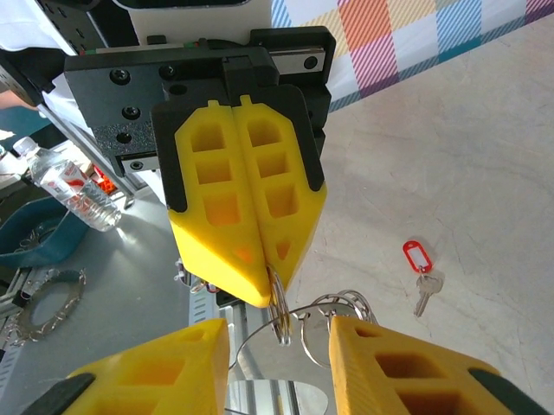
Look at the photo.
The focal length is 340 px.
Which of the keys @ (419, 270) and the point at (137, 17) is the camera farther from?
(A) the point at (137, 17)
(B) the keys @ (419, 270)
(B)
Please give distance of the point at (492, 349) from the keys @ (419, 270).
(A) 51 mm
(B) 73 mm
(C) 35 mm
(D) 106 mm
(D)
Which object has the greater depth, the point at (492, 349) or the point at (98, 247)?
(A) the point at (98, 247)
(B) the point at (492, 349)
(A)
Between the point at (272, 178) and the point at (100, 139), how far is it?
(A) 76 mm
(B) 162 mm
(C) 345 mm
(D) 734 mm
(A)
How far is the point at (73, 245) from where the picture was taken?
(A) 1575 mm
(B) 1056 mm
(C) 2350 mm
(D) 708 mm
(D)
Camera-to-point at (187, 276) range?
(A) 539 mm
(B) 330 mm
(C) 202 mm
(A)
